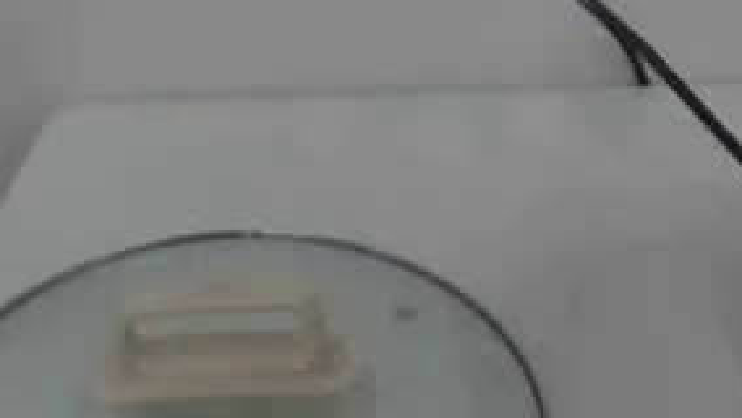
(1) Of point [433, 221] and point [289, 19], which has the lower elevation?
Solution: point [433, 221]
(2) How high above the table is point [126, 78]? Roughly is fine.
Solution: 0.02 m
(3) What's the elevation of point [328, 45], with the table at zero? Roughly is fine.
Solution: 0.03 m
